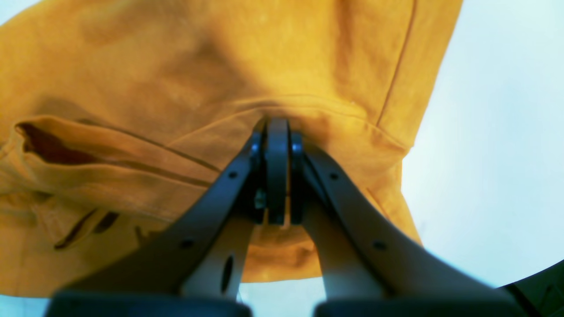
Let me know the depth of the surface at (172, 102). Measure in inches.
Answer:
~4.5 inches
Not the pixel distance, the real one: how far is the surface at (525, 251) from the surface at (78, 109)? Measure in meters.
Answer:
~0.293 meters
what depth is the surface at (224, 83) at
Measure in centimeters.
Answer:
~11.4 centimeters
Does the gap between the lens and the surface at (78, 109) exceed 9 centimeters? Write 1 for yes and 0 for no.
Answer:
1
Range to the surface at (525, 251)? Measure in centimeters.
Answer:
~17.2 centimeters
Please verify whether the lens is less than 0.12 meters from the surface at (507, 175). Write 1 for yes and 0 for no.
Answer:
0
